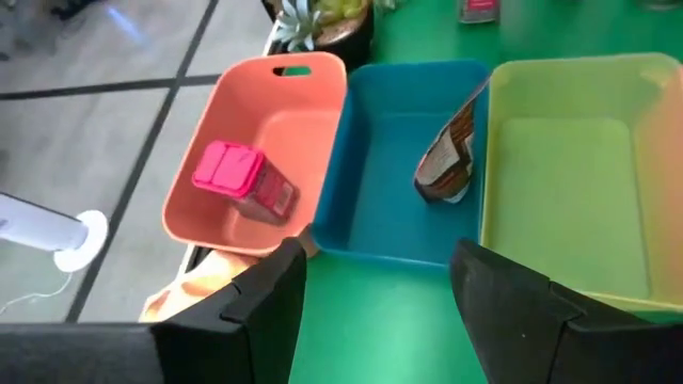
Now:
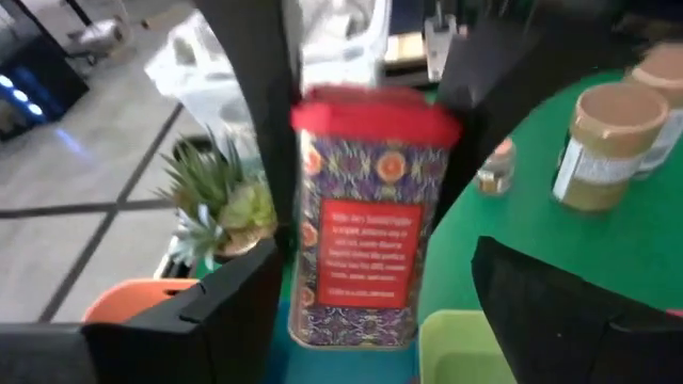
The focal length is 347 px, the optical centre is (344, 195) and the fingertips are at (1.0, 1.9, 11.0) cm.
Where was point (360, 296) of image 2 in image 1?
out of view
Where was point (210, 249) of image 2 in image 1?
[309, 35]
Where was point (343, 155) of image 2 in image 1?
out of view
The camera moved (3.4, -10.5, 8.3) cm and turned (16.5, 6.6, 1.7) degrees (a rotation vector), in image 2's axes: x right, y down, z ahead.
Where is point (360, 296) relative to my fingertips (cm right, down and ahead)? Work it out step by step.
In image 1: out of view, so can't triangulate
Depth by eye ≈ 11.0 cm
Right of the camera = (x - centre x) * depth / focal length = (360 - 344) * 11.0 / 347 = 0.5 cm
Down from the camera = (y - centre y) * depth / focal length = (296 - 195) * 11.0 / 347 = 3.2 cm
Offset = (right, down, depth) - fingertips = (0.5, 3.2, 11.0) - (1.0, 1.9, 11.0) = (-0.5, 1.3, 0.0) cm
Between the fingers? maybe
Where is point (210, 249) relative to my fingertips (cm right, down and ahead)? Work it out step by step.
In image 1: (309, 35)
Lens distortion: small
Corrected for the turn = (309, 35) rotated by (-16.5, -6.6, -1.7) degrees = (269, 145)
Disparity in y = 145 - 249 = -104 px
Pixels from centre = 145 - 195 = -50 px
Depth = (focal length * move down - pixels from centre * move ahead) / disparity = (347 * (-10.5) - (-50) * 8.3) / (-104) = (-3643.5 - (-415)) / (-104) = -3228.5 / (-104) = 31.0 cm
Right of the camera = (x - centre x) * depth / focal length = (210 - 344) * 31.0 / 347 = -12.0 cm
Down from the camera = (y - centre y) * depth / focal length = (249 - 195) * 31.0 / 347 = 4.8 cm
Offset = (right, down, depth) - fingertips = (-12.0, 4.8, 31.0) - (1.0, 1.9, 11.0) = (-13.0, 2.9, 20.0) cm
Between the fingers? no
